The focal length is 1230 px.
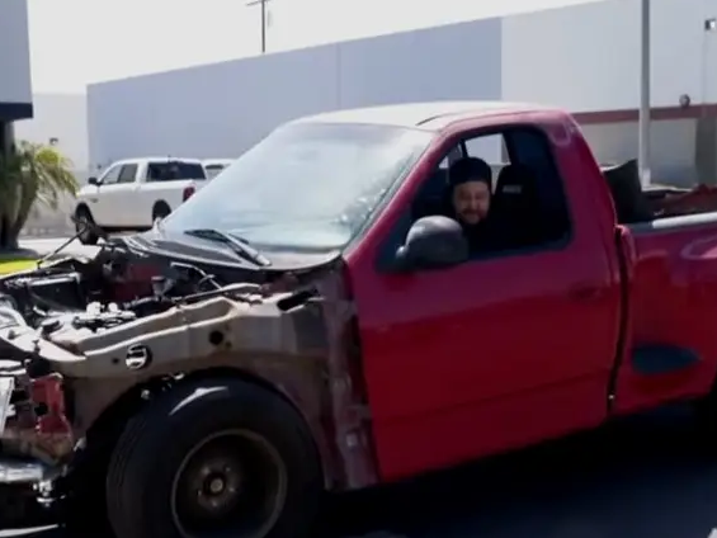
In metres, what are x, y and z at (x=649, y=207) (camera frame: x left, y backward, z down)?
(-1.73, -7.29, -0.37)

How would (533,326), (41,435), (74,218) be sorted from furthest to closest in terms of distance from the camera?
(74,218)
(533,326)
(41,435)

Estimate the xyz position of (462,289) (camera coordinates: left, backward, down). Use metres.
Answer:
(-0.46, -5.36, 0.09)

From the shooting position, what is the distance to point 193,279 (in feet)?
17.7

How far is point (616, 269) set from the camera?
5.97 meters

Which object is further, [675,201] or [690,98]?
[690,98]

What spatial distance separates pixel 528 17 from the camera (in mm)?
33260

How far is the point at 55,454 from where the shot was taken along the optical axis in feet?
15.0

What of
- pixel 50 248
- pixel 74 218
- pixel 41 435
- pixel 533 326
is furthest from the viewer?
pixel 50 248

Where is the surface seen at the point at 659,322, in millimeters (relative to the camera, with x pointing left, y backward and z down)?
(-1548, -6308, 278)

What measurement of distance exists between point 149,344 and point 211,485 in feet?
2.13

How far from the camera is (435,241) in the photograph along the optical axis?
5.08 metres

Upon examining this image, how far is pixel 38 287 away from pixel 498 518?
254cm

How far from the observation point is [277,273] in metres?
5.13

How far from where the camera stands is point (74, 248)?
640 cm

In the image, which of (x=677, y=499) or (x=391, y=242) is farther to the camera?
(x=677, y=499)

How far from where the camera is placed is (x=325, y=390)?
5.10 metres

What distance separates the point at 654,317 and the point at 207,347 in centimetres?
261

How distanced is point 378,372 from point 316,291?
0.43 metres

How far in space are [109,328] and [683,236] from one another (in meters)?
3.15

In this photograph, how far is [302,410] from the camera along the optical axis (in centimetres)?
506

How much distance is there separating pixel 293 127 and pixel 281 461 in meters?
2.21

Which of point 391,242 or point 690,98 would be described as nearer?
point 391,242
